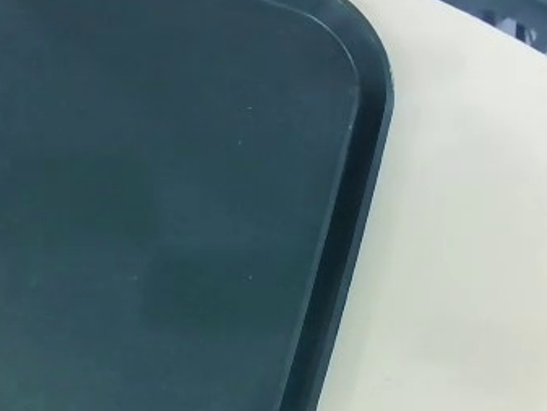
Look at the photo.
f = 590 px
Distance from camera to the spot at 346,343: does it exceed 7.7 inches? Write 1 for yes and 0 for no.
1
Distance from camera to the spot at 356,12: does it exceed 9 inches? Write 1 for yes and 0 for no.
1
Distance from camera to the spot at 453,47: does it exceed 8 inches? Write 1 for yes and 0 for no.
1
